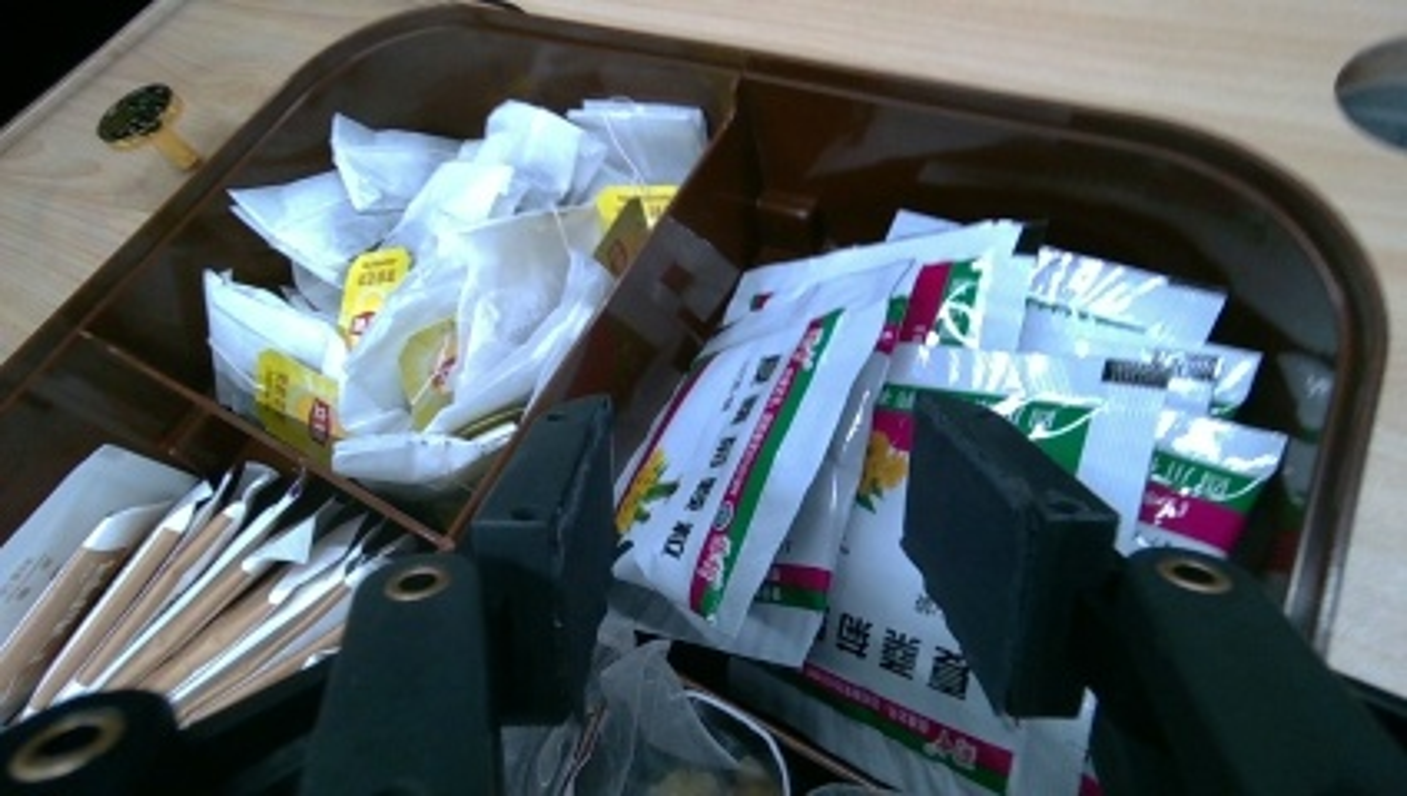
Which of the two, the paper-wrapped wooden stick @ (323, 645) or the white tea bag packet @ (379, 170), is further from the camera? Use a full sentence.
For the paper-wrapped wooden stick @ (323, 645) versus the white tea bag packet @ (379, 170), the deeper object is the white tea bag packet.

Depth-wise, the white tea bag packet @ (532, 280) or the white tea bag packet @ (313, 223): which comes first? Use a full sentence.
The nearer to the camera, of the white tea bag packet @ (532, 280) and the white tea bag packet @ (313, 223), is the white tea bag packet @ (532, 280).

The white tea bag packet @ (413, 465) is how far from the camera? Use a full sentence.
In camera coordinates, the white tea bag packet @ (413, 465) has a depth of 151 mm.

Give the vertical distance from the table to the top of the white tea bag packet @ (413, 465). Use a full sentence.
Measured up from the table, the highest point of the white tea bag packet @ (413, 465) is at 53 mm.

